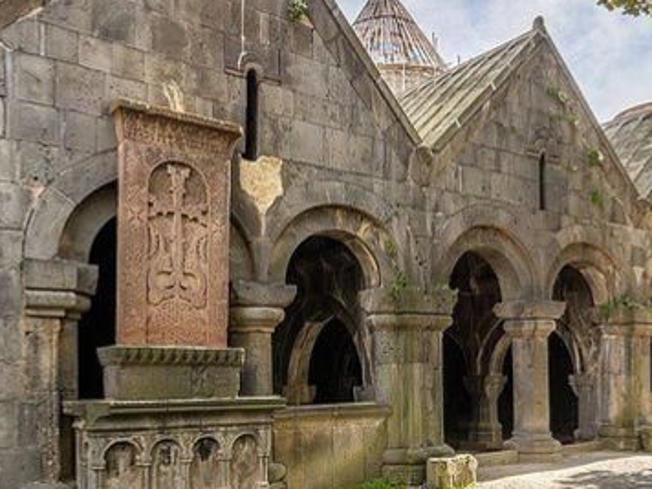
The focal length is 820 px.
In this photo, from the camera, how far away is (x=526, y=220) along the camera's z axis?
454 inches

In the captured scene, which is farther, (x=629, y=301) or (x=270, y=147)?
(x=629, y=301)

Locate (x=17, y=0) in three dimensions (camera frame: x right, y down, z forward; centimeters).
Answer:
(-276, -219, 739)

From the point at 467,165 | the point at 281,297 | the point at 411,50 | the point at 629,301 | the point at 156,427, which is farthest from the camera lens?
the point at 411,50

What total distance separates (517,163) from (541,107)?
111 centimetres

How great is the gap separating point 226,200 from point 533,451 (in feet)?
20.4

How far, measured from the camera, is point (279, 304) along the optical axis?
877 cm

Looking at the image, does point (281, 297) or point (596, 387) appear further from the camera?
point (596, 387)

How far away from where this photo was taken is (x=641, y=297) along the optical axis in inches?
515

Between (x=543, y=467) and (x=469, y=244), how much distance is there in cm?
314

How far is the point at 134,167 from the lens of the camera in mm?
7540

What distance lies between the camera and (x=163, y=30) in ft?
27.2

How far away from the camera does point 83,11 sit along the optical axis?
7.77 meters

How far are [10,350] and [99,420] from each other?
98 cm

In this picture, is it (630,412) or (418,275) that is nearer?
(418,275)

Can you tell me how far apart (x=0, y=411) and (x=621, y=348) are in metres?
9.45

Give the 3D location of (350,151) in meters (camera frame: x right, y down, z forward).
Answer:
(0.30, -1.11, 9.63)

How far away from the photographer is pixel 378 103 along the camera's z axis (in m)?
9.93

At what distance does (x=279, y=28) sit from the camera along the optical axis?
30.1ft

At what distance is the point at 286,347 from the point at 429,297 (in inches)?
160

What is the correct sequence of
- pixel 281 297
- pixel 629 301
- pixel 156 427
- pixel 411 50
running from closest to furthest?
pixel 156 427, pixel 281 297, pixel 629 301, pixel 411 50

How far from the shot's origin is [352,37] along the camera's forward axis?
981 cm

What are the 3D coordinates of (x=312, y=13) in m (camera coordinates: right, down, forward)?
(-0.16, -2.69, 9.46)
